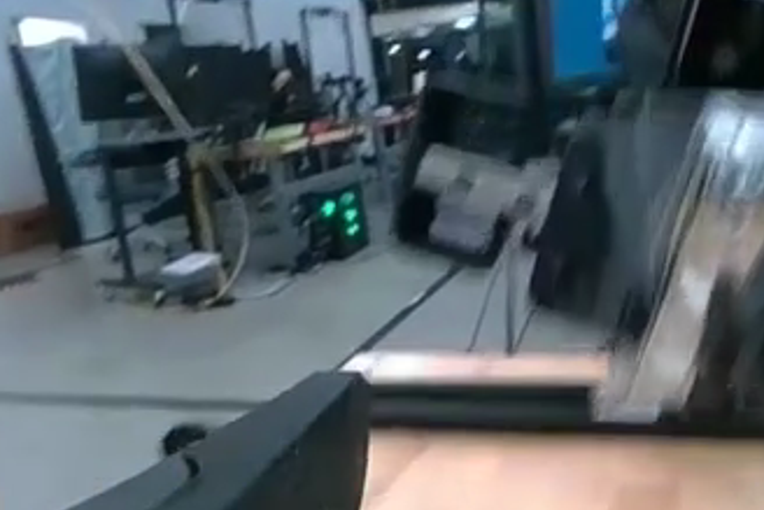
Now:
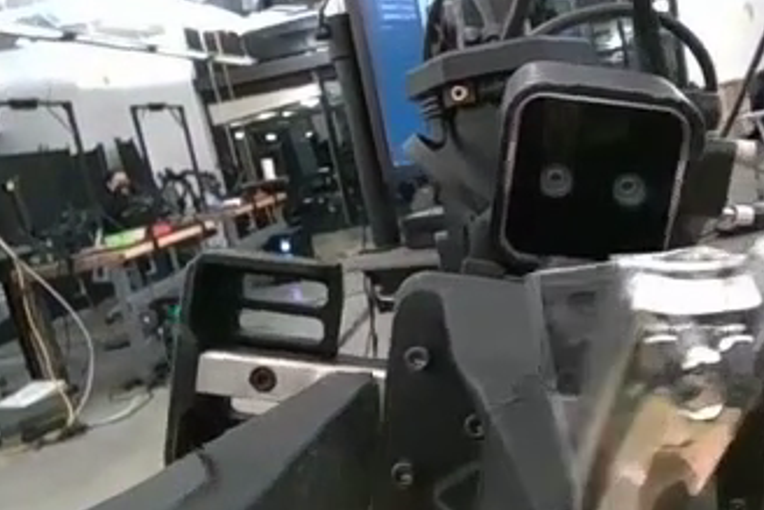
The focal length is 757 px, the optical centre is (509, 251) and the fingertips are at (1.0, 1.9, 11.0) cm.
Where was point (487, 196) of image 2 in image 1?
[665, 65]
